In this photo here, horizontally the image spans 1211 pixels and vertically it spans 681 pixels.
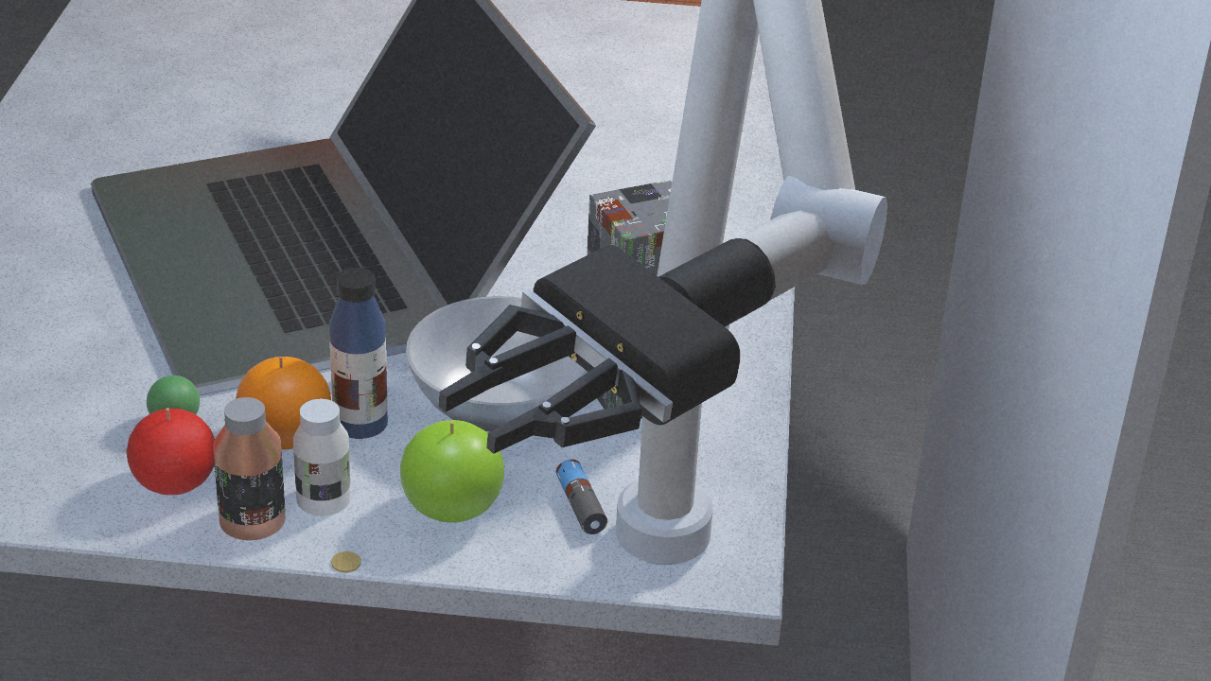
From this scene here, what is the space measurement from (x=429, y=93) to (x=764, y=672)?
993 mm

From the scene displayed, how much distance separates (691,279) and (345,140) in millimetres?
909

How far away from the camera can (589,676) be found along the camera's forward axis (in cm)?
260.7

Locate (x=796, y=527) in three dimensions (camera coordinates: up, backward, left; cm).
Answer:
(-25.4, -285.8, -25.9)

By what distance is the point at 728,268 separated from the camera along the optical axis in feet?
4.04

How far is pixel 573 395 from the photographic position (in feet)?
3.79

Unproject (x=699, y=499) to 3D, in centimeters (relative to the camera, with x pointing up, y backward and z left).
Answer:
(-12.2, -161.1, -7.2)

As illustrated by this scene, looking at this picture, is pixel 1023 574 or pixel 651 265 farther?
pixel 1023 574

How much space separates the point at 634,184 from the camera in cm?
205.9

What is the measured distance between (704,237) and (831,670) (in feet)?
4.20

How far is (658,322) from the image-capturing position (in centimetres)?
118.7

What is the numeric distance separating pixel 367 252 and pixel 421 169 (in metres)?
0.09

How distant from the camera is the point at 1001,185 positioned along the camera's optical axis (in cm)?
216.7

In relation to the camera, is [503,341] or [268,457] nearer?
[503,341]

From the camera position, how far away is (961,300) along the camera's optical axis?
2.44 m

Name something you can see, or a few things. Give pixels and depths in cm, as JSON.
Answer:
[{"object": "bottle", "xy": [249, 472], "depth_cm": 156.6}, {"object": "laptop", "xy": [353, 198], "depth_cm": 199.4}]

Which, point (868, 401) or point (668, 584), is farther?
point (868, 401)

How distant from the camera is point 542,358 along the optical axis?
1187 mm
